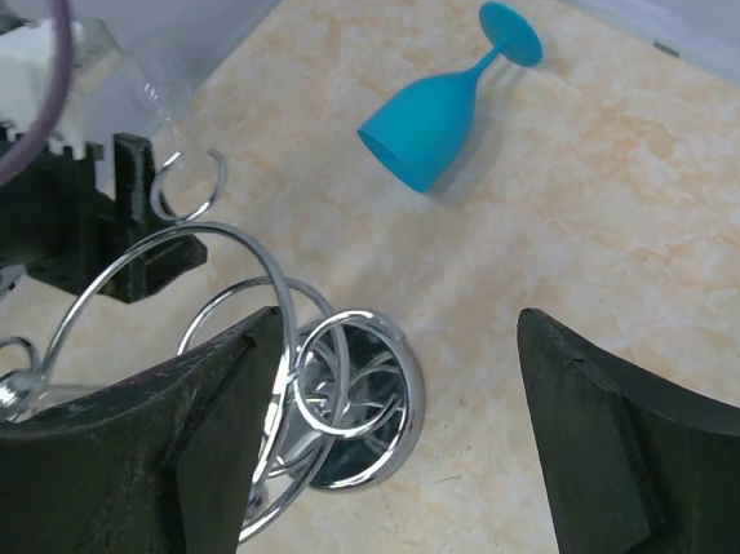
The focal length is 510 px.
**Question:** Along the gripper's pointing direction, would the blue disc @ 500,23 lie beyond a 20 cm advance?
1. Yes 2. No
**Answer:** 1

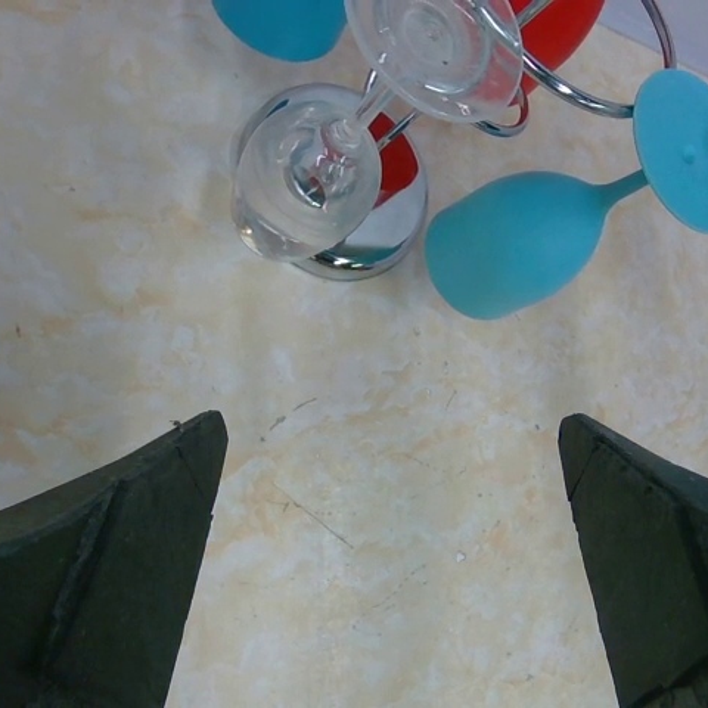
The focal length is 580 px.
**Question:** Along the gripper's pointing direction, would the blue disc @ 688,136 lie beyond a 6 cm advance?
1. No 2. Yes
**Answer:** 2

